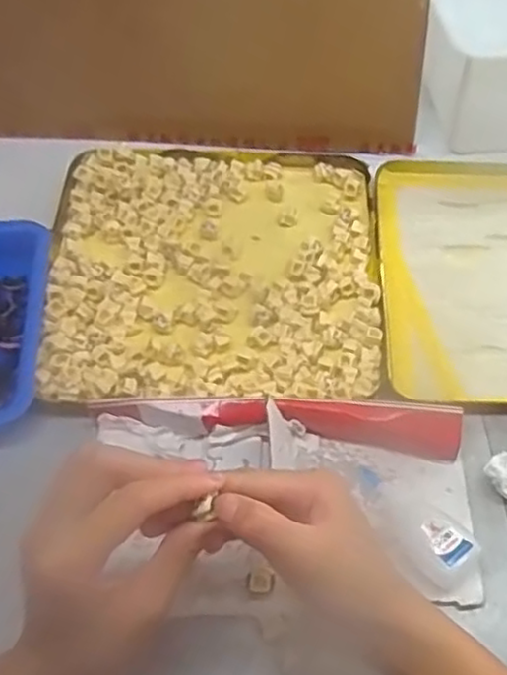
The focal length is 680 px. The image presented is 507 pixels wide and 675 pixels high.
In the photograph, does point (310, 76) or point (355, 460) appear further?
point (310, 76)

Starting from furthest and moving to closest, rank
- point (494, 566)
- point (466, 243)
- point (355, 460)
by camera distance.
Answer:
point (466, 243)
point (355, 460)
point (494, 566)

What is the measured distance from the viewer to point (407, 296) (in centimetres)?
51.0

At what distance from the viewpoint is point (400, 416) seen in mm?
426

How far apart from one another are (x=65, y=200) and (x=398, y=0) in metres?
0.298

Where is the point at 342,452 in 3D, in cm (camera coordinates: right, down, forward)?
(6.0, 7.7, 43.9)

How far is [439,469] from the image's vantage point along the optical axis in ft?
1.393

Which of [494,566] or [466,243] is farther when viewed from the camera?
[466,243]

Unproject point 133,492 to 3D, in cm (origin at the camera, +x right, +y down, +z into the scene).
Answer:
(-5.0, 7.0, 30.9)

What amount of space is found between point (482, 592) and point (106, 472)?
0.228 m

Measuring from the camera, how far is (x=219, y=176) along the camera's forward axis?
0.579 meters

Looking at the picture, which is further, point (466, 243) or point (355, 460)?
point (466, 243)

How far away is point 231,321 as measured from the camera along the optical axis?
1.654ft

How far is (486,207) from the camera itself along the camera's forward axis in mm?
558

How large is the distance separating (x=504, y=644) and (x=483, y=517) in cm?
7.8

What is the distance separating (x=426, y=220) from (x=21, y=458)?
34.7 centimetres

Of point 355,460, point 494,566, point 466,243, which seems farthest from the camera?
point 466,243

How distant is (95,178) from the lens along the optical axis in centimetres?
57.5

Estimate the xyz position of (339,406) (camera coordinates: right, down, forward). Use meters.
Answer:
(0.057, 0.046, 0.429)

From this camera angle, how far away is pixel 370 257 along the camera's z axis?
525 millimetres

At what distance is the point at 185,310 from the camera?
0.506 metres

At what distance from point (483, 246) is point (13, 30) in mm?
396

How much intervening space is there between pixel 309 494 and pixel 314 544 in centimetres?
3.2
